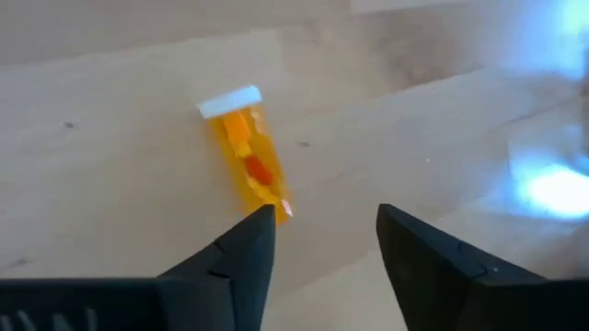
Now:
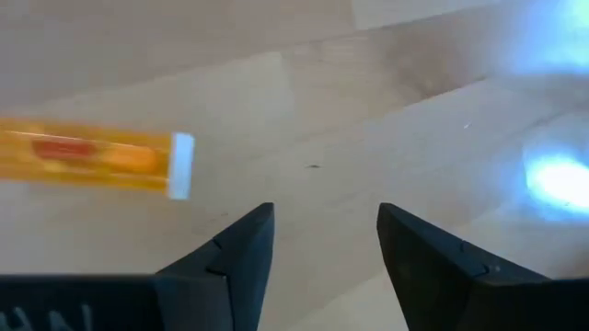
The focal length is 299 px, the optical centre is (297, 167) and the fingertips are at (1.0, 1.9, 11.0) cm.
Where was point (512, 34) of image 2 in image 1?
[503, 30]
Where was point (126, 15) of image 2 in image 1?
out of view
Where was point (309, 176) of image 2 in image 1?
[300, 154]
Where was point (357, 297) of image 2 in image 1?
[347, 276]
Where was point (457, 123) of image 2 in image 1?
[444, 113]
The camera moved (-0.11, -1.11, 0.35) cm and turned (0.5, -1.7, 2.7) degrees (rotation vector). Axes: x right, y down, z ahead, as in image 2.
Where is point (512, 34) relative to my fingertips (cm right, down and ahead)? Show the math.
Match in image 1: (503, 30)
Lens distortion: small, but the shift is too small to rely on once the turn is undone
Estimated depth ≈ 21.4 cm
Right of the camera ≈ 15.6 cm
Down from the camera ≈ -9.7 cm
From the fingertips = (right, down, depth) - fingertips = (15.6, -9.7, 21.4) - (1.0, 1.9, 11.0) = (14.6, -11.6, 10.4) cm
If I closed now, would that point be between the fingertips? no
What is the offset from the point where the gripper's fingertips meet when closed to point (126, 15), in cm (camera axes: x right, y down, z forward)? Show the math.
Match in image 1: out of view, so can't triangulate
Estimated depth ≈ 11.5 cm
Right of the camera ≈ -6.7 cm
Down from the camera ≈ -6.0 cm
From the fingertips = (right, down, depth) - fingertips = (-6.7, -6.0, 11.5) - (1.0, 1.9, 11.0) = (-7.7, -7.9, 0.5) cm
If I closed now, would that point be between the fingertips? no
